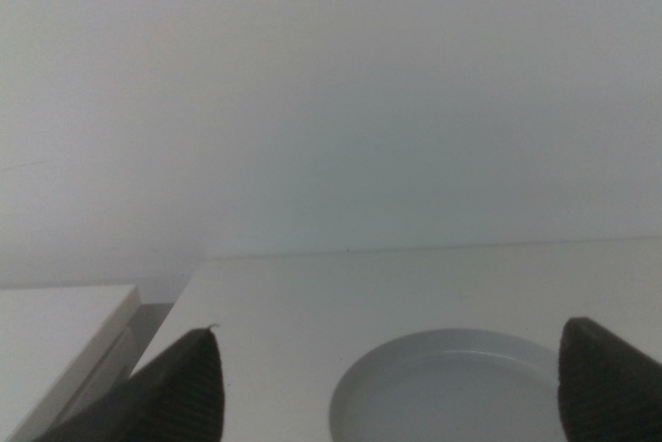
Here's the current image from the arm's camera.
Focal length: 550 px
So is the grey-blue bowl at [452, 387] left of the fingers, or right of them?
right
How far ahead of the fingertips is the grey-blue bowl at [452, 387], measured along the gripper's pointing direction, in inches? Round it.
around 10in
